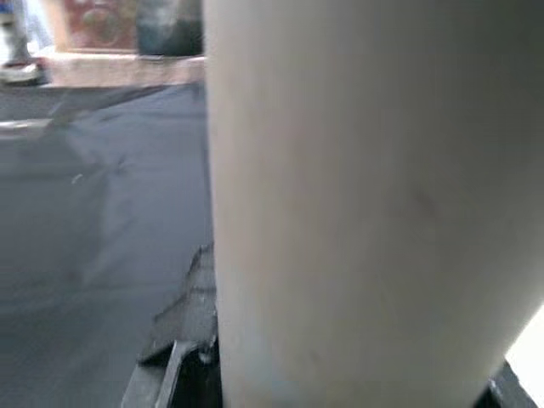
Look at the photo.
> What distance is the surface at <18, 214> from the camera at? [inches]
Around 13.6 in.
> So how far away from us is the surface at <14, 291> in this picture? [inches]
Its depth is about 10.6 in.
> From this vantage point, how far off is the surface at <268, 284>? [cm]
It's roughly 5.9 cm from the lens.
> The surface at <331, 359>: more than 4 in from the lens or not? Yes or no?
no
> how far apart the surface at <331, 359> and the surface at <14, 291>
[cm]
I'd say 29.8 cm.
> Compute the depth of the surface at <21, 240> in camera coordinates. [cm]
The depth is 31.4 cm.
